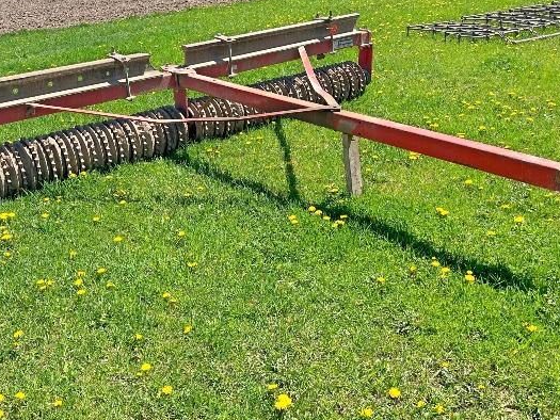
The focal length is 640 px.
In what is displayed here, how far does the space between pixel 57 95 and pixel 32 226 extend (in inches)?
54.7

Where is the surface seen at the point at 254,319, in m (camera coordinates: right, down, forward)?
(-0.16, 0.66, 3.92)

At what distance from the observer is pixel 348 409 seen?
323cm

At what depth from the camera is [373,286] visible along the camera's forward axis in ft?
13.7

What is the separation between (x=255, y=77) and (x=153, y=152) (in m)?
3.66

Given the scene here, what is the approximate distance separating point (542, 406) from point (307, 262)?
1752mm

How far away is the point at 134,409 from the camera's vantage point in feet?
10.7

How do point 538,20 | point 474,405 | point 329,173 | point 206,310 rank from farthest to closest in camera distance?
point 538,20, point 329,173, point 206,310, point 474,405

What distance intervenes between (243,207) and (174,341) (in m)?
1.85

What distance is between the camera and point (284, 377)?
3.44 metres

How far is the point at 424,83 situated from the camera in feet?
28.9

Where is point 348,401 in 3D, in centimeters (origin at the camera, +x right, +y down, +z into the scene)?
(33, 95, 327)

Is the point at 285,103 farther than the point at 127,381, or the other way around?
the point at 285,103

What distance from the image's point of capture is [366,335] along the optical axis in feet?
12.2

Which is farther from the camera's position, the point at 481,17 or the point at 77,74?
the point at 481,17

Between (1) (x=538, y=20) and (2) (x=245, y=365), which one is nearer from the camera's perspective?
(2) (x=245, y=365)

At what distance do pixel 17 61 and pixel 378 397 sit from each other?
39.1 feet

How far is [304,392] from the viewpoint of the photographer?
3.33 meters

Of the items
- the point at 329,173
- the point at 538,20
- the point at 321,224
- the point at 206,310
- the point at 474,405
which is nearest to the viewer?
the point at 474,405

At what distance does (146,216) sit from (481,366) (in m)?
2.95

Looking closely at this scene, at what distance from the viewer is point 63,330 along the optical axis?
3867 mm

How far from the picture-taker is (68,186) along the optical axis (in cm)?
590

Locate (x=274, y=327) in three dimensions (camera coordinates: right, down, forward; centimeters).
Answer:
(-3, 69, 382)
